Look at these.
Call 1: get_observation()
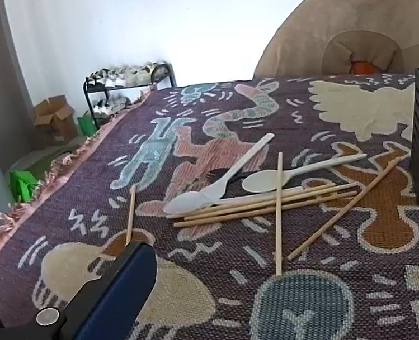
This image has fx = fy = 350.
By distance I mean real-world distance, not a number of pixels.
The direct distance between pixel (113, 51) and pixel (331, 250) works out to 236 cm.
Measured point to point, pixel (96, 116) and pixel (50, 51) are 80 cm apart.
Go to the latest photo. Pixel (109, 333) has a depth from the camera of 9 cm.
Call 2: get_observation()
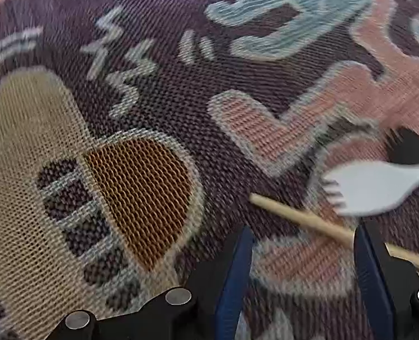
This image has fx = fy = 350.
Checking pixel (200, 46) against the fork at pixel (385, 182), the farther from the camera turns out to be pixel (200, 46).
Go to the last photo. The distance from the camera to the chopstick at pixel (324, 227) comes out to 15 cm.
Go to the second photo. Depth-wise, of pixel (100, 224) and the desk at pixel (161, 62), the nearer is pixel (100, 224).
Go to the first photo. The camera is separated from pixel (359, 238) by 29 cm.
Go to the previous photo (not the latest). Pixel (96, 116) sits 237 cm from the camera.
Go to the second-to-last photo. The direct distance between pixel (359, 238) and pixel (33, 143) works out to 308 cm.
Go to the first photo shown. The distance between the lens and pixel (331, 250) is 29 cm.
